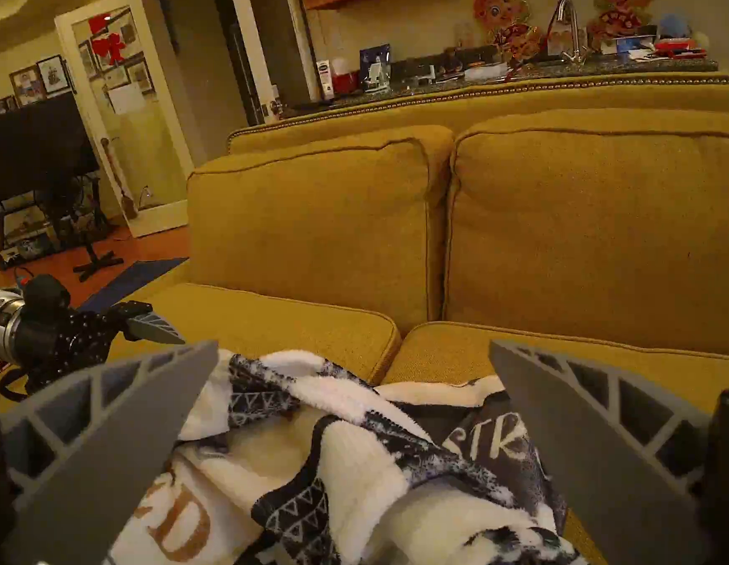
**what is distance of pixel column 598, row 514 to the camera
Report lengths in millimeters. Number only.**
73

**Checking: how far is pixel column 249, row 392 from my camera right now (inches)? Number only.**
10.9

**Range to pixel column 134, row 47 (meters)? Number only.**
2.975

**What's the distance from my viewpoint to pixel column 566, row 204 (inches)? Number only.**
20.1

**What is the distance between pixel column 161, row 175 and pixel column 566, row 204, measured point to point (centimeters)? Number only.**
378.6

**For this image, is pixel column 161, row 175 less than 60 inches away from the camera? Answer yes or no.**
No

